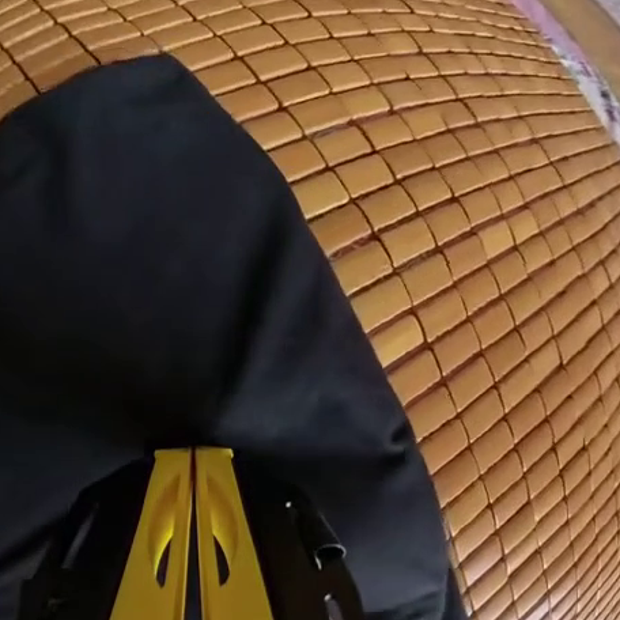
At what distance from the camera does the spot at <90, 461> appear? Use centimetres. Close to 11.3 centimetres.
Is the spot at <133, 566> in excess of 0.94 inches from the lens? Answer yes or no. Yes
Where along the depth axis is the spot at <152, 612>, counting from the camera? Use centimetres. It's roughly 4.9 centimetres from the lens.
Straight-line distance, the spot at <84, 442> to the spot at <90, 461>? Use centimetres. It comes to 0.7 centimetres.
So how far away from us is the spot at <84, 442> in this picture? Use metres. The spot at <84, 442> sits about 0.114 metres away.
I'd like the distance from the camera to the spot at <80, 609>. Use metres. About 0.044 metres.
